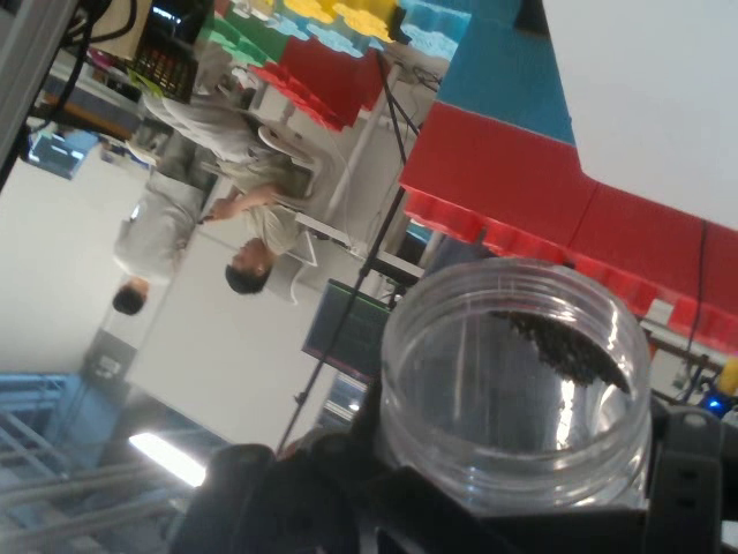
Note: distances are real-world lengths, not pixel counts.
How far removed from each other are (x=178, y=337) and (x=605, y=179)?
2.829 meters

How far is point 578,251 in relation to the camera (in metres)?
1.002

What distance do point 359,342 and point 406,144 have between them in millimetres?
782

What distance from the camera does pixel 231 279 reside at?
2.976m

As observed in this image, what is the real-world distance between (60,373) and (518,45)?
547.2 cm

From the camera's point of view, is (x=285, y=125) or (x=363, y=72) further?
(x=285, y=125)

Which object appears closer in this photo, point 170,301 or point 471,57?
point 471,57

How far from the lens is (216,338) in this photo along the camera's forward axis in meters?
3.258

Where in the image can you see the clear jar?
(513, 381)

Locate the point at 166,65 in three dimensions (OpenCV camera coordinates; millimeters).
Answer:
(-490, -499, 1672)

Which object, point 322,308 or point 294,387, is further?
point 294,387

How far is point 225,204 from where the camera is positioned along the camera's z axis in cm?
303.1

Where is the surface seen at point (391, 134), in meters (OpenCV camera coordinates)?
(0.076, -0.575, 2.851)

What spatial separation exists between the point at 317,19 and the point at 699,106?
3.414ft

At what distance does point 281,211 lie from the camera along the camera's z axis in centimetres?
293.7

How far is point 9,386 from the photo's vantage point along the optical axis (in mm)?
5289

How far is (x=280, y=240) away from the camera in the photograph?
297.9 centimetres

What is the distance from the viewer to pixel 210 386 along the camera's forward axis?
127.84 inches
